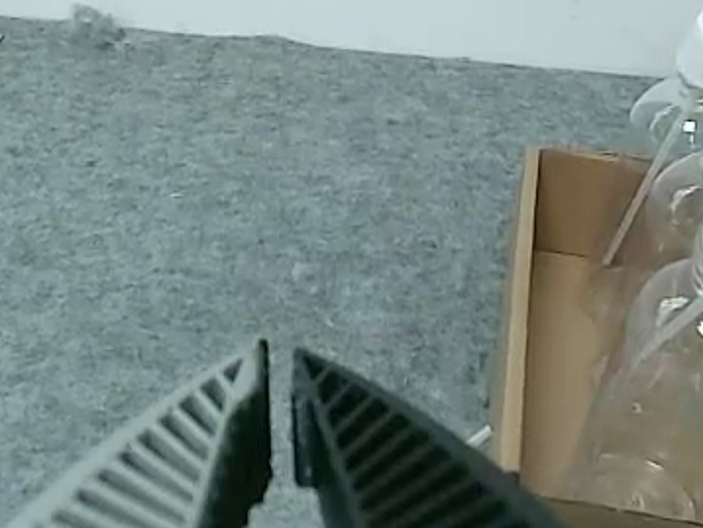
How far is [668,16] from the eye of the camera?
18.75 inches

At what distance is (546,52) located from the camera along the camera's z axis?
49.8cm

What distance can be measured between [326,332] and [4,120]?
0.184 m

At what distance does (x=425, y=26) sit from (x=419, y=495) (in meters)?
0.436

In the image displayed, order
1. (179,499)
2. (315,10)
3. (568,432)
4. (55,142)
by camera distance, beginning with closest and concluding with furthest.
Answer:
(179,499) < (568,432) < (55,142) < (315,10)

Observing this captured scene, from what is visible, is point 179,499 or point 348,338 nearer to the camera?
point 179,499

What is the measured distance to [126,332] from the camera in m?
0.308

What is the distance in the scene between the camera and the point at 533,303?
32.2cm

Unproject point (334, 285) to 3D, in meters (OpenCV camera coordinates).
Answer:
(-0.006, 0.008, 0.324)

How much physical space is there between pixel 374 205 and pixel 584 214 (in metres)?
0.082

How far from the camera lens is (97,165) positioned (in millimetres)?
367

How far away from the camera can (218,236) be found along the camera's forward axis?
340mm

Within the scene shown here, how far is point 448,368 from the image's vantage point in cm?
30.0

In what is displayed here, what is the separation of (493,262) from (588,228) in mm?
41

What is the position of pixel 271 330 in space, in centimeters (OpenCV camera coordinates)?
(-2.8, 2.3, 30.9)

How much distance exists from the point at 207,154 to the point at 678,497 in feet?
0.732

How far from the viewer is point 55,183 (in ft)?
1.179

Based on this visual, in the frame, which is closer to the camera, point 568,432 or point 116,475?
point 116,475

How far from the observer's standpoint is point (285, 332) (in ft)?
1.013

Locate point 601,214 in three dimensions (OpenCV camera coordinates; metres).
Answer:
(0.096, -0.019, 0.338)

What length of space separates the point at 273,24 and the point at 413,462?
1.471 ft

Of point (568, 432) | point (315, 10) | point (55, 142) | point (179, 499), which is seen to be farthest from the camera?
point (315, 10)
